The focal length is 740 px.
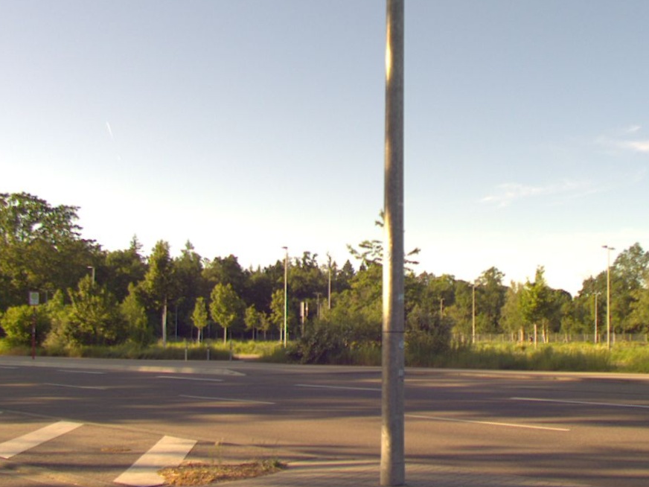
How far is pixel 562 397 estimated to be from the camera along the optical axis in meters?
15.2

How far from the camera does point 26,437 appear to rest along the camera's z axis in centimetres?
1018

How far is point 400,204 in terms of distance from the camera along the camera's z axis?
6278 millimetres

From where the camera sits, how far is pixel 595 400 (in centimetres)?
1451

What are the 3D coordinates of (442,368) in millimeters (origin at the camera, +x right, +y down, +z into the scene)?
(4467, 4583, 27737)

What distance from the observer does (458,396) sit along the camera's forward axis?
51.8ft

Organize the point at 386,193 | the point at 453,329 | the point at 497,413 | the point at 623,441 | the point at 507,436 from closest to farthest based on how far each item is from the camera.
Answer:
the point at 386,193, the point at 623,441, the point at 507,436, the point at 497,413, the point at 453,329

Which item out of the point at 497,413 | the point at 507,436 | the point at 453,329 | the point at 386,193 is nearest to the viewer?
the point at 386,193

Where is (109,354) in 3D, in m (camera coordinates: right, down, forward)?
(-11.75, 5.89, 40.39)

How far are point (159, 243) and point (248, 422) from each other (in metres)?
30.1

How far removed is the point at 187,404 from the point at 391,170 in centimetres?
958

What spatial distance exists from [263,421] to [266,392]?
5.25 metres

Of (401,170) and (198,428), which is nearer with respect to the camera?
(401,170)

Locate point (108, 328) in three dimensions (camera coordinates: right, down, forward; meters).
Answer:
(-12.54, 4.83, 43.23)

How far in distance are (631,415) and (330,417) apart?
4.86 metres

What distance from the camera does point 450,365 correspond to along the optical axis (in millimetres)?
27583

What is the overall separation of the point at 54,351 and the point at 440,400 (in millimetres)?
34555

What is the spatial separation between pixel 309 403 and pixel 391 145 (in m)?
8.92

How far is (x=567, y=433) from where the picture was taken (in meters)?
9.80

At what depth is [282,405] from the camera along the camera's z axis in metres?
14.2

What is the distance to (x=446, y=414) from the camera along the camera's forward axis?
40.5ft

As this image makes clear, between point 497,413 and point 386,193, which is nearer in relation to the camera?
point 386,193

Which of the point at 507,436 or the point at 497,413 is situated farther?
the point at 497,413
